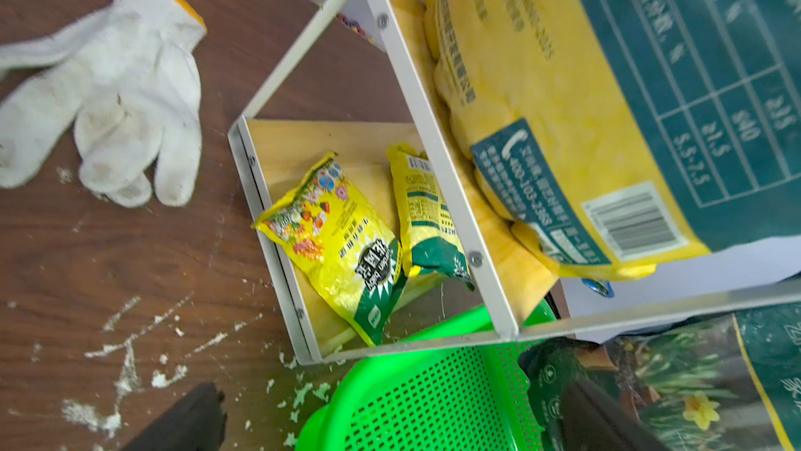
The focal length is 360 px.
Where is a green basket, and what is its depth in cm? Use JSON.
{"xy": [422, 442], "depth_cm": 35.0}
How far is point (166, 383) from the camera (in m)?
0.235
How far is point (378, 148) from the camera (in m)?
0.421
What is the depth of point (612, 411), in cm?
8.0
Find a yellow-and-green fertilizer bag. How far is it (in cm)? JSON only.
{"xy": [324, 222], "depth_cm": 29.3}
